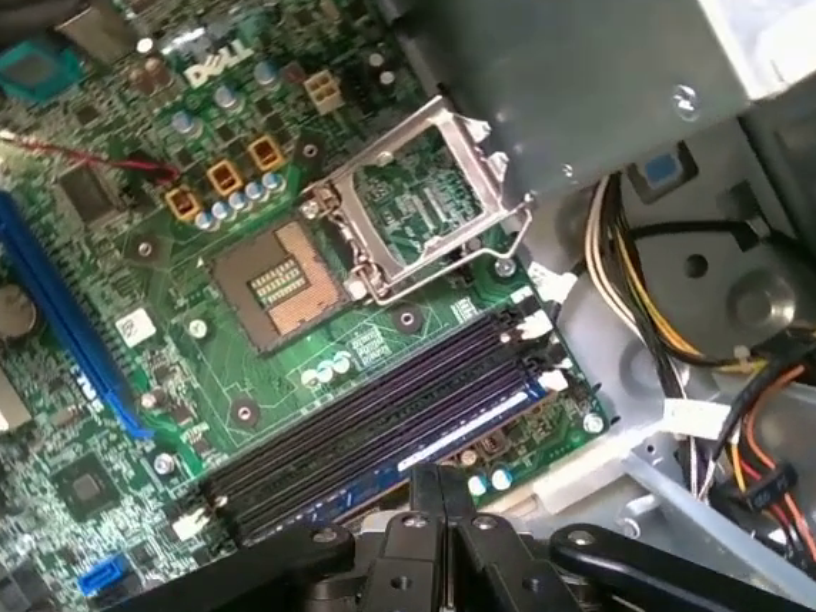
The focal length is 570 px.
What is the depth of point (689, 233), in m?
0.230
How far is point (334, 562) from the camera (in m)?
0.104
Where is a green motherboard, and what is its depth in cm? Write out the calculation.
Location: (246, 87)
Edge pixels: (38, 101), (303, 419)
Size in pixels = √((303 − 38)² + (419 − 101)²) = 414 px
True size ≈ 15.9 cm
Depth = focal length × true size / size in pixels = 570 × 15.9 / 414 = 21.9 cm
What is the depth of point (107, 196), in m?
0.215
